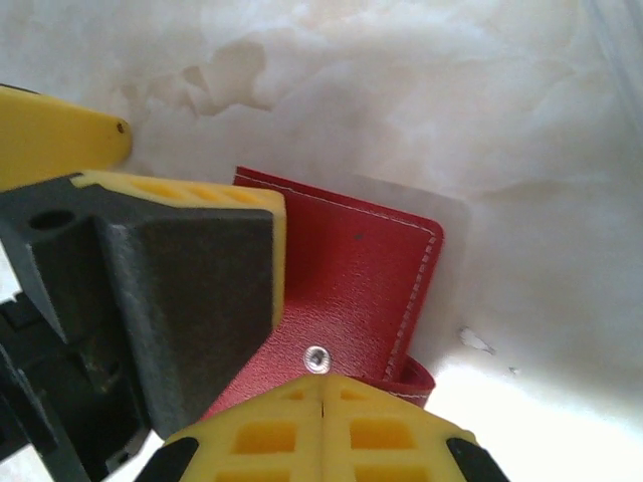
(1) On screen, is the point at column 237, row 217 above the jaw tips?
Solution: yes
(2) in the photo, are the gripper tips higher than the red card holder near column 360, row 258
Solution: no
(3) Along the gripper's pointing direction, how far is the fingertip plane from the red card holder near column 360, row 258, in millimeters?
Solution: about 39mm
